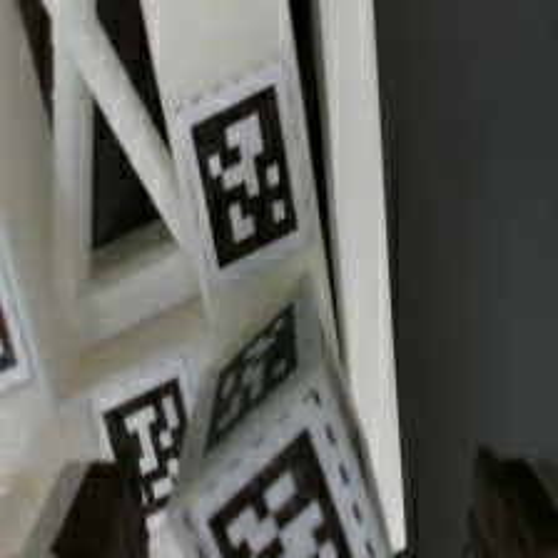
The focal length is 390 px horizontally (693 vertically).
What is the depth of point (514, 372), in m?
0.22
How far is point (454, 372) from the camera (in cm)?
21.9
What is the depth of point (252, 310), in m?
0.11
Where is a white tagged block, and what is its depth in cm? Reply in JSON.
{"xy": [242, 170], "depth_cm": 9.9}
